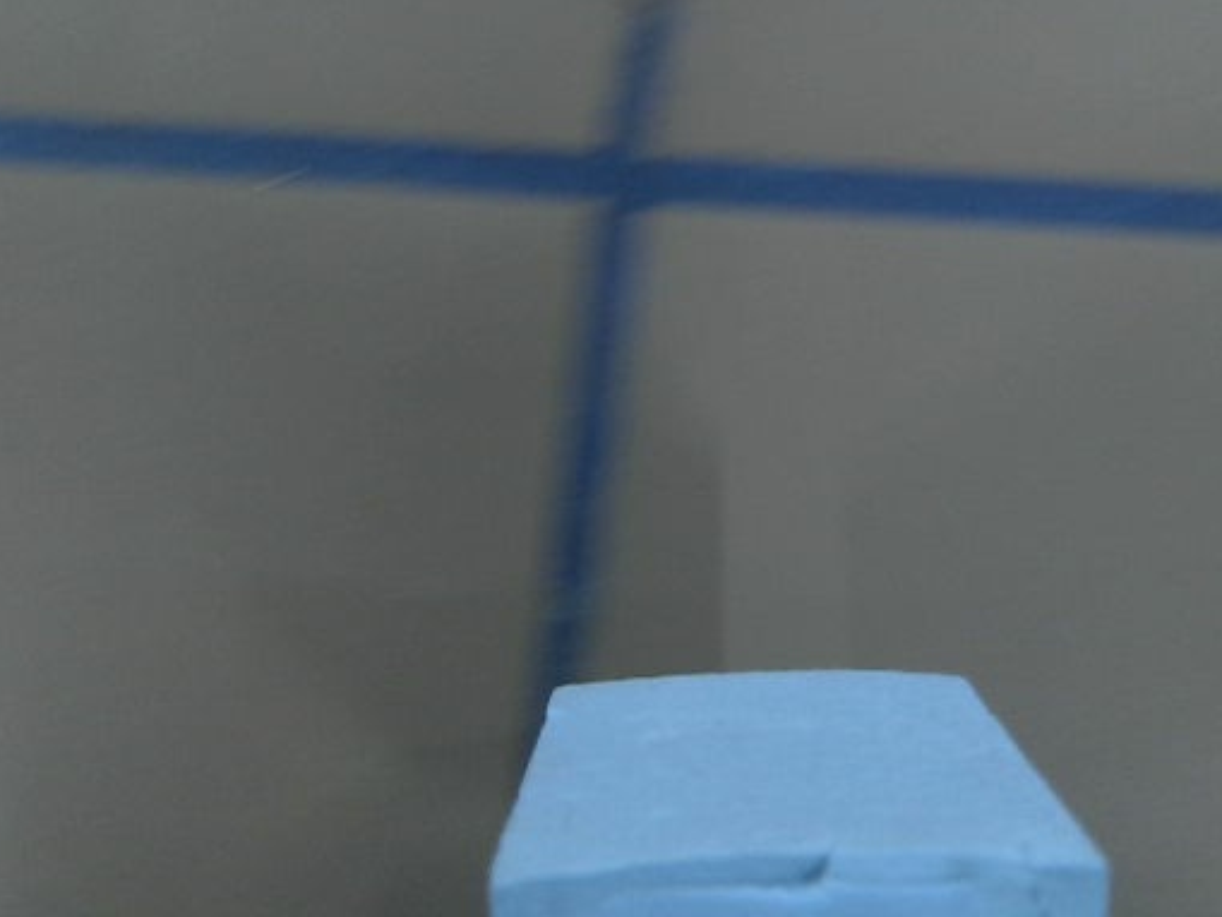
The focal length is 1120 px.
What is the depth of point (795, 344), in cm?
21.3
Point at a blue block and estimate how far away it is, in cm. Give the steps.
Pixel: (800, 795)
Edge pixels: (519, 794), (1052, 794)
Apparent span = 1052 − 519 = 533 px
Actual span ≈ 6.1 cm
Distance from the camera = focal length × actual span / apparent span = 1120 × 6.1 / 533 = 12.8 cm
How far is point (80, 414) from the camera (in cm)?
21.2
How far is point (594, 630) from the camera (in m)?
0.211
